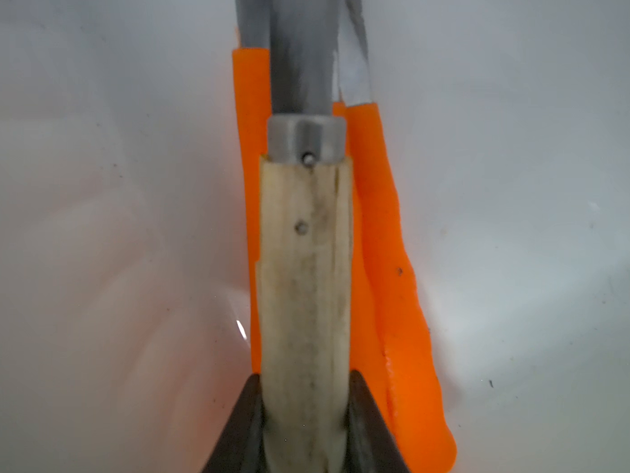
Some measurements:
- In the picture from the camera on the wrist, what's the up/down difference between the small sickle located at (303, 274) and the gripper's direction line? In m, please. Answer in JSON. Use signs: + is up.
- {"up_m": 0.050}
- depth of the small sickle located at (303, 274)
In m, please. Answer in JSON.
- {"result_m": 0.062}
